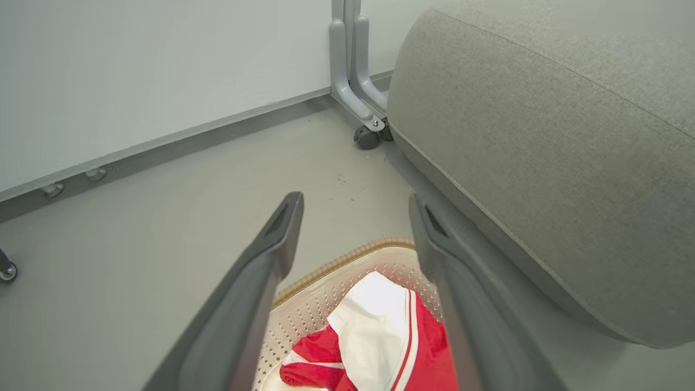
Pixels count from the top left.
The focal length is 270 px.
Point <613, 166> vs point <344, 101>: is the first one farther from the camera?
no
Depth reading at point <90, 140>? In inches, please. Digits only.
18.8
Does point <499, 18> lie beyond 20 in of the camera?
no
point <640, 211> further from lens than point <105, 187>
no
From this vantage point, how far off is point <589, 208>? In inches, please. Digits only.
11.1
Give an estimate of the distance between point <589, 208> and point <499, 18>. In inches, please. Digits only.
10.4
